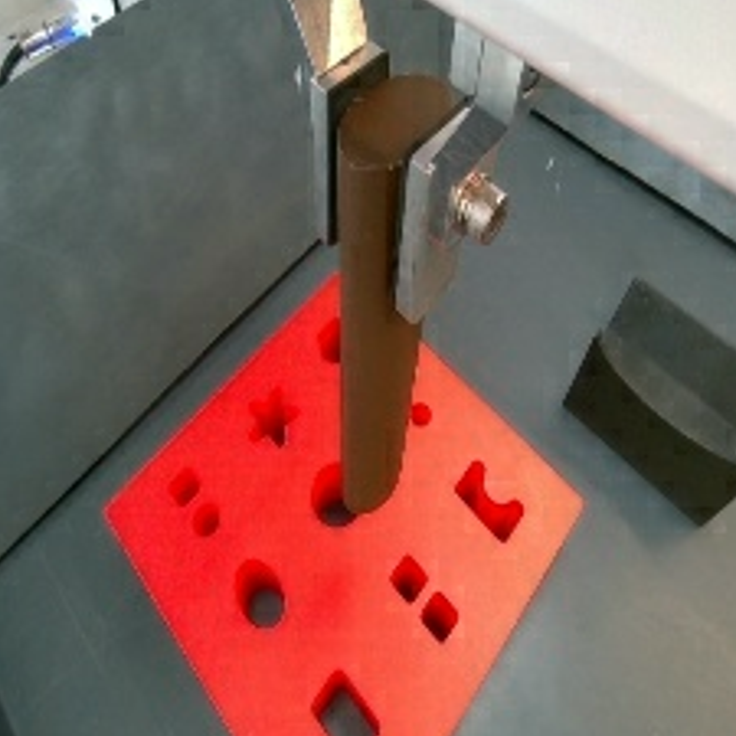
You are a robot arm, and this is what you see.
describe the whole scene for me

A gripper with metal jaws is holding a long brown peg upright over a red board with variously shaped holes cut in it. The board sits on a dark grey surface, with a dark block with a curved cutout off to the right. There's a dark grey panel on the left side.

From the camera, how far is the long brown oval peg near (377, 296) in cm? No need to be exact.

Looks like 14 cm.

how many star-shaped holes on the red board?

There is one star-shaped hole.

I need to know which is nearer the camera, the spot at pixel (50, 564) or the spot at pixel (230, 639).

the spot at pixel (230, 639)

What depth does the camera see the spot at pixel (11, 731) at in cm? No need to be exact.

It's about 33 cm away.

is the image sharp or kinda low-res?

It's a bit soft and low-res, but the main shapes are still easy to make out.

